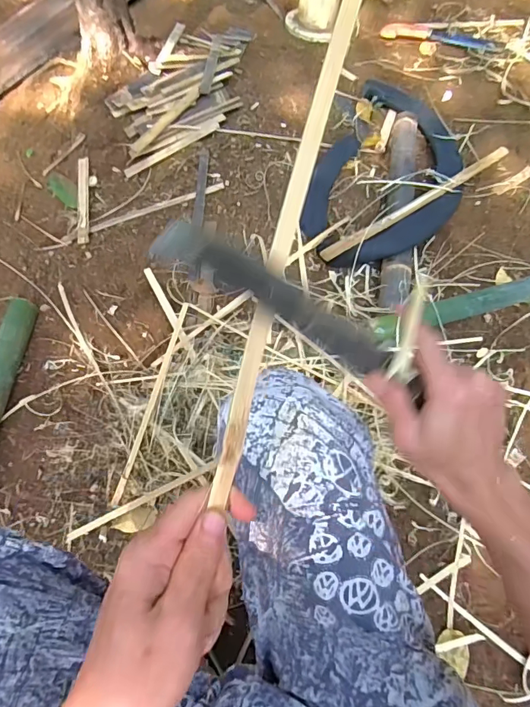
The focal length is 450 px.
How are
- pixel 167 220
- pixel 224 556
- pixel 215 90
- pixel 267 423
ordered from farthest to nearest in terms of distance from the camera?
pixel 215 90 → pixel 167 220 → pixel 267 423 → pixel 224 556

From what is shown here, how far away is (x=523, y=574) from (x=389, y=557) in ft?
0.362

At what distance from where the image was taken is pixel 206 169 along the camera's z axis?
105.7 centimetres

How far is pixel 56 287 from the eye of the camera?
99.1 centimetres

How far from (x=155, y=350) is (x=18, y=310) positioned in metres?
0.302

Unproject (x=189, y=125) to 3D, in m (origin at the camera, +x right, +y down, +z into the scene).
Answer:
(-0.186, -0.559, 1.101)

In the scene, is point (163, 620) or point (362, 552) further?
point (362, 552)

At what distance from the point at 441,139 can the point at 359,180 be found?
277mm

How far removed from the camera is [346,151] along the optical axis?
3.656 feet

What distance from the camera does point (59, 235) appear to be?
1044 mm

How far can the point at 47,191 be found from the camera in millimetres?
1096

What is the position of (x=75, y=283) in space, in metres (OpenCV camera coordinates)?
(-0.419, -0.154, 0.992)

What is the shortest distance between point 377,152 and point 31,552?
1.164 metres

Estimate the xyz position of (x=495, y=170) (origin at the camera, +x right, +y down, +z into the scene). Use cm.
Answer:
(58.8, -46.5, 114.4)

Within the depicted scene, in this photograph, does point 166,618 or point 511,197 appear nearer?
point 166,618

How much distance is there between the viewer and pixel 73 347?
3.049ft

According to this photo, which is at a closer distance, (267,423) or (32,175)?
(267,423)

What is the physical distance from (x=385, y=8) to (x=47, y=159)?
4.110 feet

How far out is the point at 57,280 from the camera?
3.271ft

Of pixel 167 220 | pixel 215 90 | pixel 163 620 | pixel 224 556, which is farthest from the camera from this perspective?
pixel 215 90

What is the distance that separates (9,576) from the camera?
40.4 cm

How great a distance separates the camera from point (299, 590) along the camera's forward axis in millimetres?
385

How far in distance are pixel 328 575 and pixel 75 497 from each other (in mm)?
589
